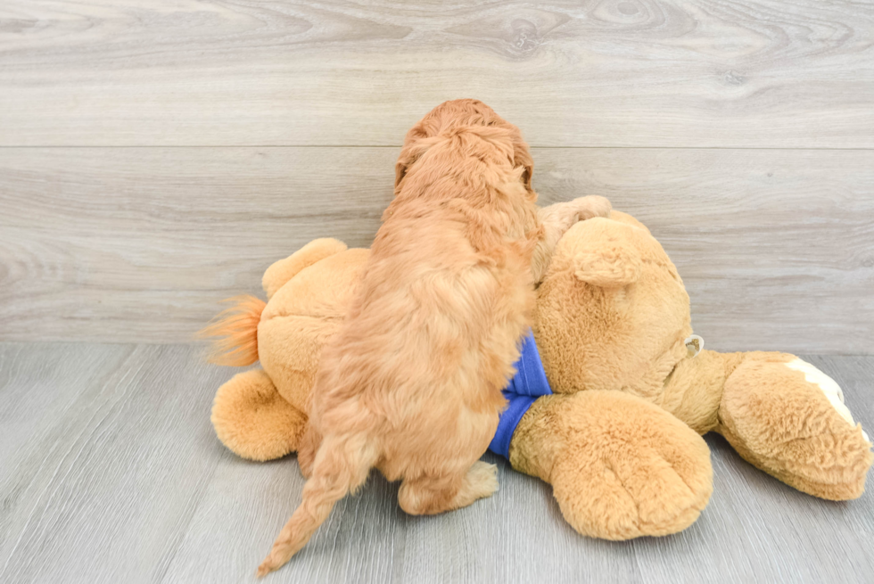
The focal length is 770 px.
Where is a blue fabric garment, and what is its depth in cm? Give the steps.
Pixel: (520, 394)
Edge pixels: (499, 454), (533, 333)
Apparent size = sqrt((533 - 499)^2 + (454 - 333)^2) = 126 px
Physical size ≈ 9.6 cm
Depth = focal length * physical size / apparent size = 770 * 9.6 / 126 = 58.7 cm
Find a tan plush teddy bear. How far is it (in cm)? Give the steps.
Pixel: (590, 381)
Edge pixels: (211, 327), (867, 439)
Apparent size = sqrt((867 - 211)^2 + (439 - 327)^2) = 665 px
Physical size ≈ 49.5 cm
Depth = focal length * physical size / apparent size = 770 * 49.5 / 665 = 57.3 cm
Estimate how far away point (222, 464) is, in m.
0.632
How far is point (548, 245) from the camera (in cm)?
57.9
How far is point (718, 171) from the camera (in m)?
0.692
